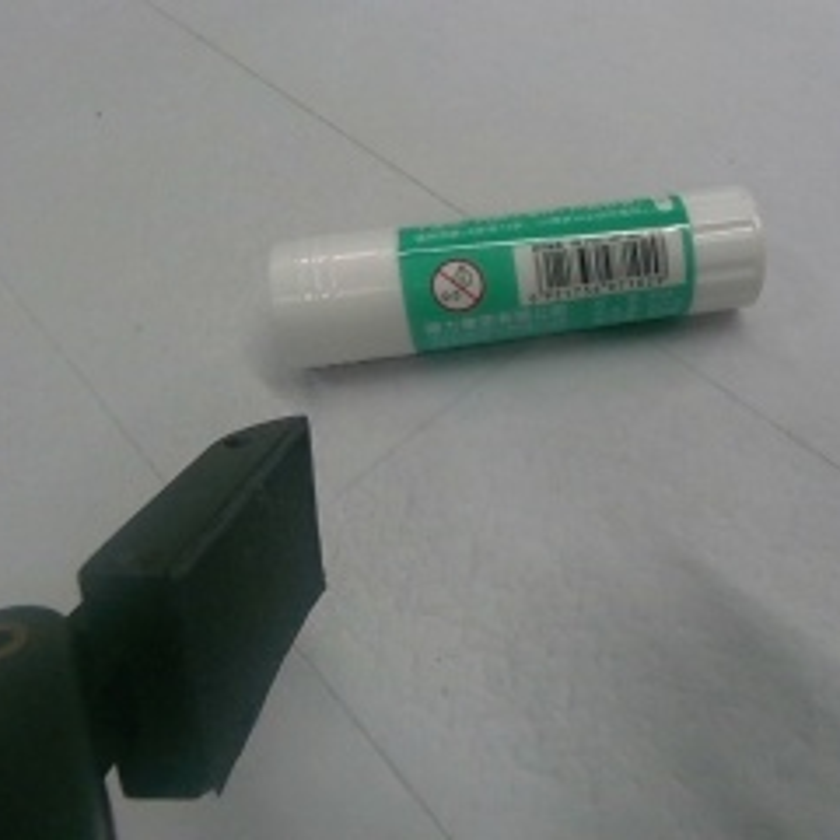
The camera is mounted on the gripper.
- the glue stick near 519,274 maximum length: 3.8 inches.
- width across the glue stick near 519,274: 1.0 inches.
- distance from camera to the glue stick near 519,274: 5.7 inches.
